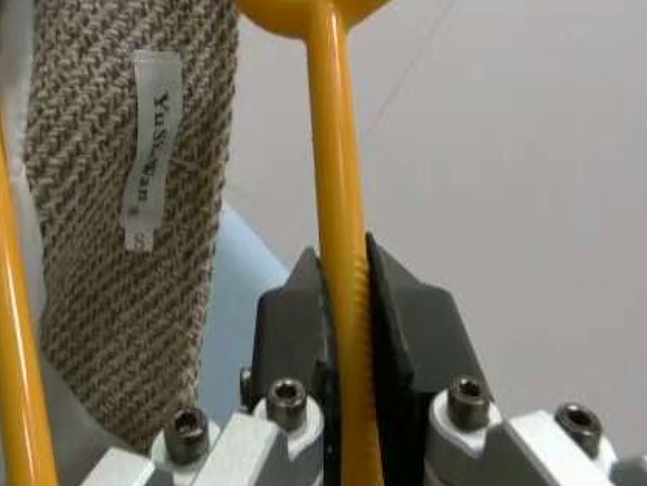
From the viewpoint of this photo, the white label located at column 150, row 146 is 0.156 m away.
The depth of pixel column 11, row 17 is 0.146 m.
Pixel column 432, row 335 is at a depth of 0.102 m.
